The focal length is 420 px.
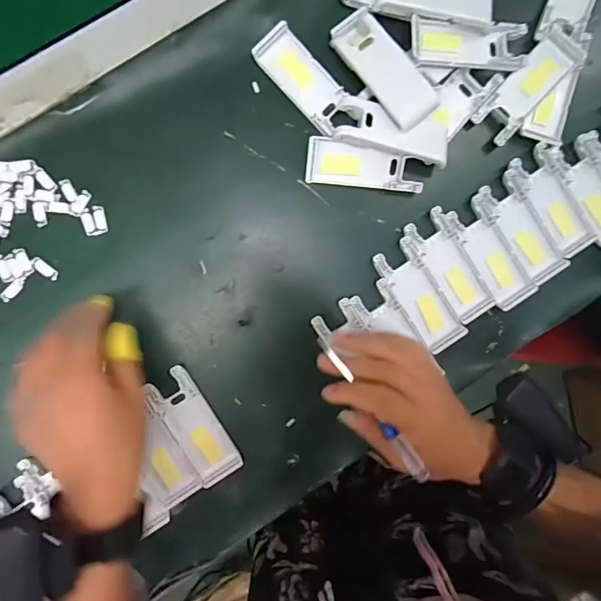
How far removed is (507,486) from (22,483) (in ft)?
1.295

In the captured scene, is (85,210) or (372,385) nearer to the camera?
(372,385)

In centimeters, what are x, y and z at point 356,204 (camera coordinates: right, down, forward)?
(5.2, -8.9, 38.5)

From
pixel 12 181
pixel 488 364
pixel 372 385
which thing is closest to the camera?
pixel 372 385

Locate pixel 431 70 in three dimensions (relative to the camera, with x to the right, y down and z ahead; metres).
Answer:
(0.114, -0.202, 0.363)

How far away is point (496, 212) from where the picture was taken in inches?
15.17

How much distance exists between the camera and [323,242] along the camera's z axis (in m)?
0.379

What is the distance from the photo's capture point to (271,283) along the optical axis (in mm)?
379

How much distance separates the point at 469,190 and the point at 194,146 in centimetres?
25.3

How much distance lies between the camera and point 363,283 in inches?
15.03

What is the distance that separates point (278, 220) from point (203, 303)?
101 mm

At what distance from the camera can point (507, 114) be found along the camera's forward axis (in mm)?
381

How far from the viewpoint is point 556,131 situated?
0.390 m

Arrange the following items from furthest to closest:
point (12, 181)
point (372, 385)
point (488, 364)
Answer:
point (488, 364) → point (12, 181) → point (372, 385)

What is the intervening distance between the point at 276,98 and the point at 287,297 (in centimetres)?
17.8

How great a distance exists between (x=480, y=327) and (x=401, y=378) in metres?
0.135

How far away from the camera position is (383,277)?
38.1cm

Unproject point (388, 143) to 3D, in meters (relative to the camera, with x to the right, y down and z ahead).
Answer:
(0.076, -0.135, 0.357)

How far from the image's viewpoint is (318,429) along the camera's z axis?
38.5cm

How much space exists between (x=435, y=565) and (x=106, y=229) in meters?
0.377

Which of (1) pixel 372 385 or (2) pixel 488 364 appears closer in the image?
(1) pixel 372 385

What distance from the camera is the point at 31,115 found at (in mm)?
345

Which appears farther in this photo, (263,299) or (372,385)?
(263,299)
